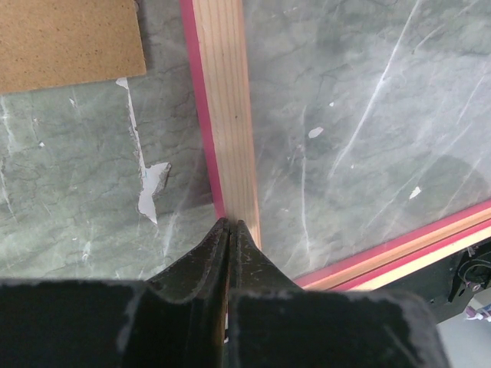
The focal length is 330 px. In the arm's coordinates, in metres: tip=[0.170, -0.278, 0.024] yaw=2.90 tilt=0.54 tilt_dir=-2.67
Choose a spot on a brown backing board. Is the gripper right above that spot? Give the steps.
Brown backing board: pixel (2, 46)
Spot straight below the gripper: (217, 204)
Error right in the picture ≈ -0.066 m
Error up in the picture ≈ 0.077 m
Picture right, in the arm's axes = (cos(yaw), sin(yaw)) = (cos(2.90), sin(2.90)) = (-0.971, 0.239)
Picture up, in the arm's axes = (-sin(yaw), cos(yaw)) = (-0.239, -0.971)
Move = error right * picture right + error up * picture up = -0.066 * (-0.971, 0.239) + 0.077 * (-0.239, -0.971) = (0.046, -0.091) m
Goal = tip + move = (0.170, -0.278) + (0.046, -0.091) = (0.216, -0.369) m
Distance to move = sqrt(0.046^2 + (-0.091)^2) = 0.102 m
Lined up (within 0.02 m)? 0.102 >= 0.02, so no
